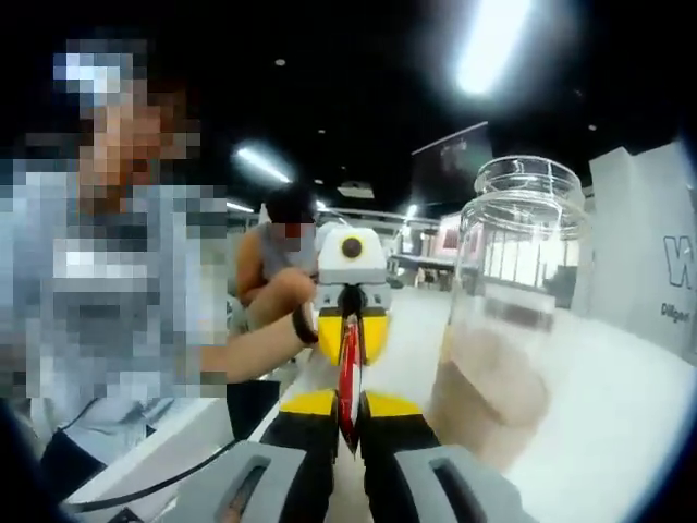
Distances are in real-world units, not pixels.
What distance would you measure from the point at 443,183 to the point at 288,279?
841mm

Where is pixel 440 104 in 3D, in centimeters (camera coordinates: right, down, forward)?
(99.8, -195.8, 183.4)

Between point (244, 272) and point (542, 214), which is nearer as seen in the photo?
point (542, 214)

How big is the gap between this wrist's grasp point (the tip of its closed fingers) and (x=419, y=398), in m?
0.097

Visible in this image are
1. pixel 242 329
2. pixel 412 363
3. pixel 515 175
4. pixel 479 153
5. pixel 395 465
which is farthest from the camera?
pixel 242 329

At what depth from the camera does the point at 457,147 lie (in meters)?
0.856

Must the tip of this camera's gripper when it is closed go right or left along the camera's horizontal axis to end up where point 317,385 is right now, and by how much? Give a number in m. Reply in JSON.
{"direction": "left", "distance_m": 0.041}

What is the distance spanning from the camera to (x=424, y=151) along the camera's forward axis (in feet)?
3.602

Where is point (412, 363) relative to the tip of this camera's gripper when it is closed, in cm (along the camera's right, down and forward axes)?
(6.5, 4.5, 13.7)

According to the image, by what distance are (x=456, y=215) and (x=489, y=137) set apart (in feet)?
1.380

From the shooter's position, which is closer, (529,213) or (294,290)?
(529,213)

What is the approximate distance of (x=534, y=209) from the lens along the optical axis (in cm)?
6.7

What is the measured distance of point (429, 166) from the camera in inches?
41.94

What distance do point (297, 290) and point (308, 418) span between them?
28.39 inches

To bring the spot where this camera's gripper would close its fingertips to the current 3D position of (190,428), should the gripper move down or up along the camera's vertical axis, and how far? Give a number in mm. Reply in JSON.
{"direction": "down", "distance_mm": 83}

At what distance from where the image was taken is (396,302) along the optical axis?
25.06 inches

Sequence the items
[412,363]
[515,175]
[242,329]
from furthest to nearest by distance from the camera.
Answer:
1. [242,329]
2. [412,363]
3. [515,175]

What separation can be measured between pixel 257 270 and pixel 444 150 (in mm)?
1061

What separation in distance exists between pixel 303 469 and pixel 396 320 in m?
0.420

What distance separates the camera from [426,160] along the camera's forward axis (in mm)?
1084

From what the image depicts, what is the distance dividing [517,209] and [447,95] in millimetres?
2661

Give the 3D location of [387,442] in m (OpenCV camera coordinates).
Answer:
(0.012, 0.052, 0.061)

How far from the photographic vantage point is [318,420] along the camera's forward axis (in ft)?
0.255

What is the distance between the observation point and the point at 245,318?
1.050 metres

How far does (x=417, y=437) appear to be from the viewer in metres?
0.063

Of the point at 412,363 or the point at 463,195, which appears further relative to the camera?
the point at 463,195

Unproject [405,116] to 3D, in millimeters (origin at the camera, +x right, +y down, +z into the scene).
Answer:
(674, -2005, 2206)
